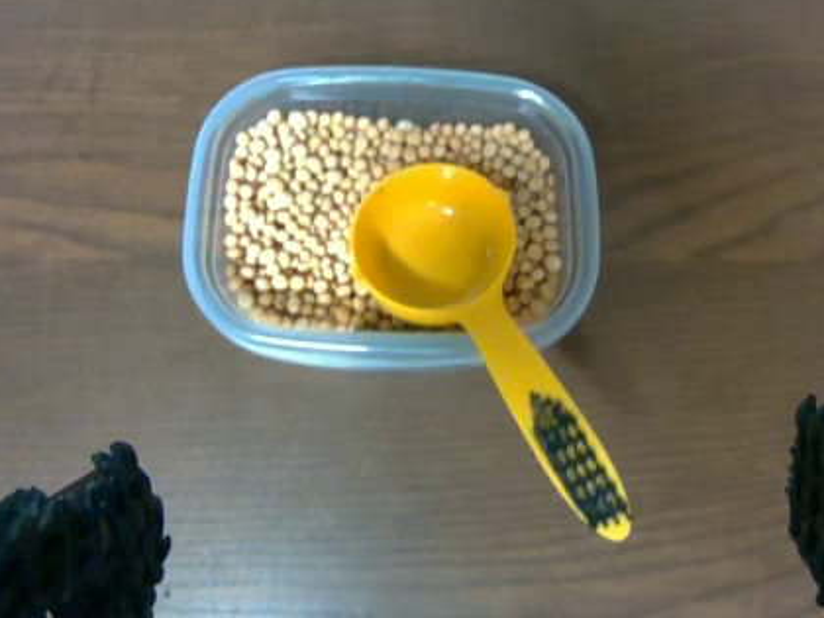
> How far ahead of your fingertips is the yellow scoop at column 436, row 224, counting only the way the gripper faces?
17.9 centimeters
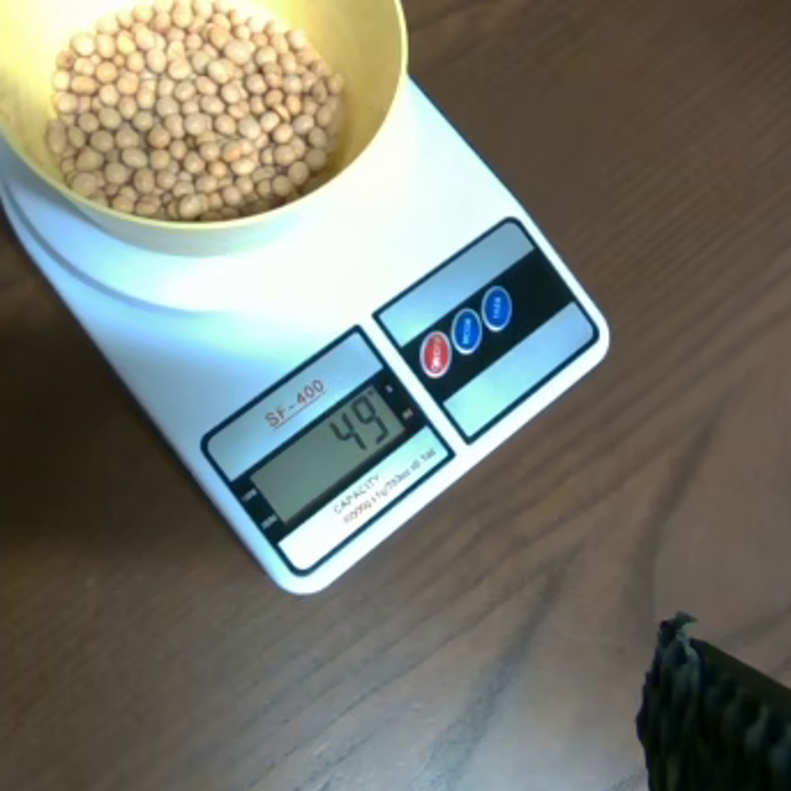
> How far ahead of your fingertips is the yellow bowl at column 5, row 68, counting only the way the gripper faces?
15.2 centimeters
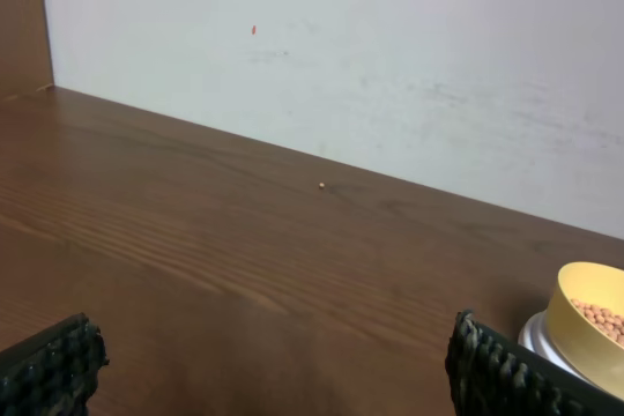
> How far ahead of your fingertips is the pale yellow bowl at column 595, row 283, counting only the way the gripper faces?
18.2 centimeters
